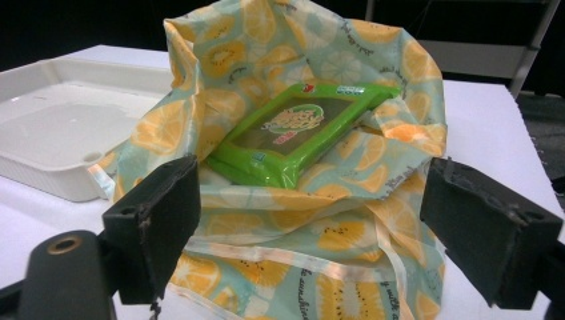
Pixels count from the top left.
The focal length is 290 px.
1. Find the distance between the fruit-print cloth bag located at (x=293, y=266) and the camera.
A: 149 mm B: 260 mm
A
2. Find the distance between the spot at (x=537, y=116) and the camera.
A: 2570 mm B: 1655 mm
B
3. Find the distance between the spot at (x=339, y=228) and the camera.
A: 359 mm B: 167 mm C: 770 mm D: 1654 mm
B
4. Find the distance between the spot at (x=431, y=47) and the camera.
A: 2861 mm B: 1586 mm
B
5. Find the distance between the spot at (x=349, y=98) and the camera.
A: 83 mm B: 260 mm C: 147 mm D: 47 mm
B
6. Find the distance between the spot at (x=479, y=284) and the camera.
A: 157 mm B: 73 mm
B
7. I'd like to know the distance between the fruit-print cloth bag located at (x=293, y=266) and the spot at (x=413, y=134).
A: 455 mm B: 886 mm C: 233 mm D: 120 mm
D
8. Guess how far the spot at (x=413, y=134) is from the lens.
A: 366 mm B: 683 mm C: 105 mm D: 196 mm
D
